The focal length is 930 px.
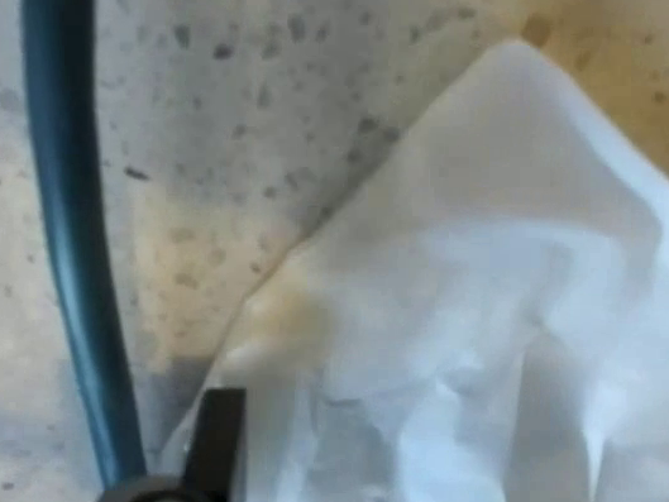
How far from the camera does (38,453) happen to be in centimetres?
17.8

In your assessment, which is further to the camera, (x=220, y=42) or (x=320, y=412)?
(x=320, y=412)

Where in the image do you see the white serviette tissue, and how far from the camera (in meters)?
(491, 281), 0.154 meters

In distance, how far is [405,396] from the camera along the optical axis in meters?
0.17

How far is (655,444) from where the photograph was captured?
177mm

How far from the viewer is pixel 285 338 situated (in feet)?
0.52

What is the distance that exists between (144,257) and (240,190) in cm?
2.1

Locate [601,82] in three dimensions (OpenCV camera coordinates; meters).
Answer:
(0.041, -0.025, 0.146)

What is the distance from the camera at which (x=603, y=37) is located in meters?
0.14

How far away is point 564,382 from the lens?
16.8cm

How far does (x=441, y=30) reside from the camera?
140 mm

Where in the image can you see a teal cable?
(72, 180)

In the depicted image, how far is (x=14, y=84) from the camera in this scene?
13.7 centimetres

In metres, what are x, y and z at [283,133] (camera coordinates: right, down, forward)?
(-0.008, -0.018, 0.146)

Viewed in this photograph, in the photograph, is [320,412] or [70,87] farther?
[320,412]

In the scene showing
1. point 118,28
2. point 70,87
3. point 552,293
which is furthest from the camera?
point 552,293

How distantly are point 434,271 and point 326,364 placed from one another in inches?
1.00

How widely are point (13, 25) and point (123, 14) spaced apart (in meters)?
0.02
